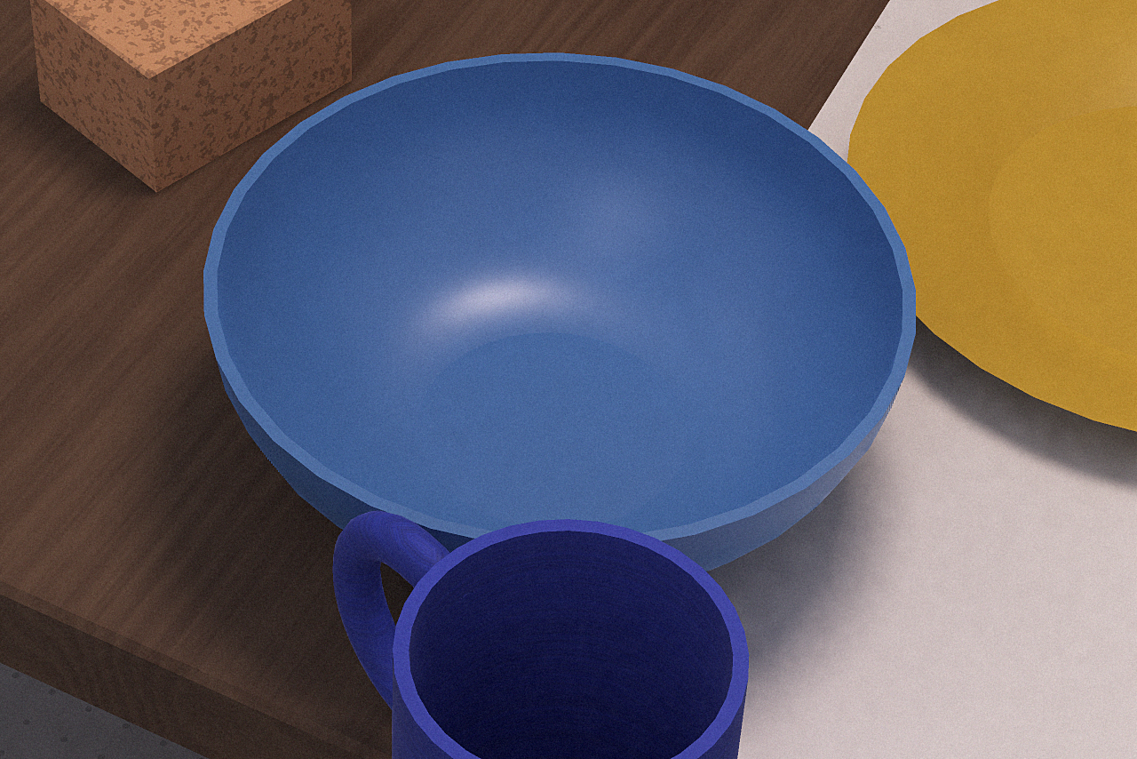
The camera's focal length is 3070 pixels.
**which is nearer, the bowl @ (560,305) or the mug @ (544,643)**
the mug

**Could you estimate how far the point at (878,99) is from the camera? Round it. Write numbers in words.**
thirty-one inches

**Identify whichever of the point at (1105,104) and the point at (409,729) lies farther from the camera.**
the point at (1105,104)

